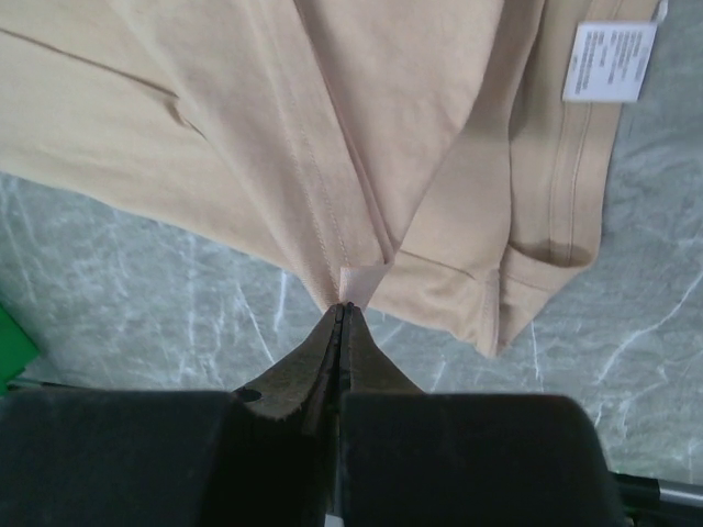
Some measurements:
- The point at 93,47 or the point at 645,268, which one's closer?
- The point at 645,268.
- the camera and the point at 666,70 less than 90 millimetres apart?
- No.
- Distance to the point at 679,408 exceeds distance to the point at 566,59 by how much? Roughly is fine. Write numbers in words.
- Sixty-one millimetres.
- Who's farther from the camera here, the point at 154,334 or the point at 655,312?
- The point at 154,334.
